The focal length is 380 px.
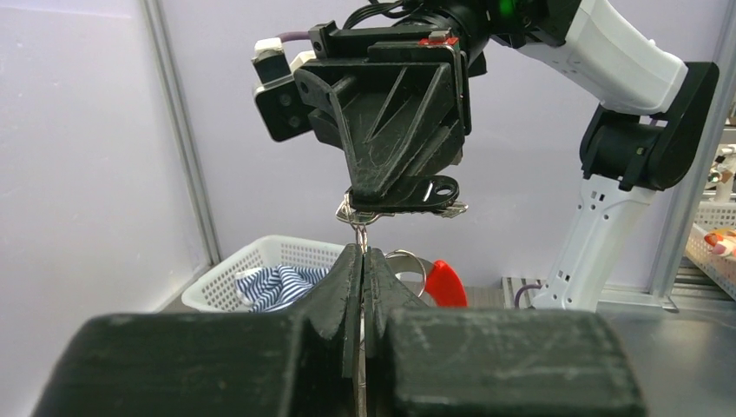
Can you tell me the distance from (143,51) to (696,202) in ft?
3.594

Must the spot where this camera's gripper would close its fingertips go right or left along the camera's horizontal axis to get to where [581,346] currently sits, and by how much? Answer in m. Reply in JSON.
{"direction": "right", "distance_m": 0.021}

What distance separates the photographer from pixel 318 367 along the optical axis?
4.5cm

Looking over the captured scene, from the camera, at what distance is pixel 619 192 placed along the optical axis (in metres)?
0.403

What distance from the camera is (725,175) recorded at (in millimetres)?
1032

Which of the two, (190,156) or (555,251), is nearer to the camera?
(555,251)

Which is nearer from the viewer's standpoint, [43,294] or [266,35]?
[43,294]

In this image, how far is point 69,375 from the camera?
3.1cm

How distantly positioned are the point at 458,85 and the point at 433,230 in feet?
2.143

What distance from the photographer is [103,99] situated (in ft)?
2.259

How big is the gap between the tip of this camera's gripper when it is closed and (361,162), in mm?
43

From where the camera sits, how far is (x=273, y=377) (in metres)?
0.032

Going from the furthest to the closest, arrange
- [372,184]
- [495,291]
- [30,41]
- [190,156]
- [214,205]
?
[214,205] → [190,156] → [495,291] → [30,41] → [372,184]

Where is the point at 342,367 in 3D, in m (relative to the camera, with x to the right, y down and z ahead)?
(-0.004, 0.023, 0.056)

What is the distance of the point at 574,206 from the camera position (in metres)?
0.736

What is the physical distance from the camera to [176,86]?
828 mm

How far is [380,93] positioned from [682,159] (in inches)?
14.08

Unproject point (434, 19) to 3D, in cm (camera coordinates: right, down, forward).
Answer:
(4.2, -12.1, 23.6)

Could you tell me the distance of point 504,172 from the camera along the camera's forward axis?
0.741 meters

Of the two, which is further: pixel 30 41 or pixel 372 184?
pixel 30 41

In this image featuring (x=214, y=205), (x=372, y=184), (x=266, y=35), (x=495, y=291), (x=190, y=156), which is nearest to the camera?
(x=372, y=184)

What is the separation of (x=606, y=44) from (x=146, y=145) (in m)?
0.817

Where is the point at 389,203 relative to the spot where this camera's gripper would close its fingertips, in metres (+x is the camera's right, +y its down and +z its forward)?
(0.011, -0.021, 0.001)

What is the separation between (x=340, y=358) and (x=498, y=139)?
0.732m

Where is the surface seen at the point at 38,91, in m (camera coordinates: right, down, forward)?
(-0.518, -0.188, 0.583)

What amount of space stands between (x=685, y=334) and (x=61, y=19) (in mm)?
1183

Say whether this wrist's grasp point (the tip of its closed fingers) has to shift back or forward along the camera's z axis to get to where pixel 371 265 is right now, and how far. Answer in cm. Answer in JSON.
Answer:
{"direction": "back", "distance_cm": 3.1}
